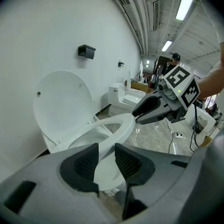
For this image, determine the depth of the spot at pixel 132,90. -> 6.1 feet
Who is nearer to the camera, the spot at pixel 153,136 or the black fixture at pixel 86,50? -> the black fixture at pixel 86,50
Okay, the spot at pixel 155,77 versus the spot at pixel 141,79: which one's closer to the camera? -> the spot at pixel 155,77
Would you say the spot at pixel 80,116 sits under 2.4 feet away from the camera? (Y/N) -> Y
i need the depth for the spot at pixel 61,78 -> 0.9 feet
Report the depth value at the spot at pixel 139,88. -> 7.2 feet
Report the point-to-point distance between the black fixture at pixel 86,50 and the spot at pixel 80,116. -> 2.1 feet
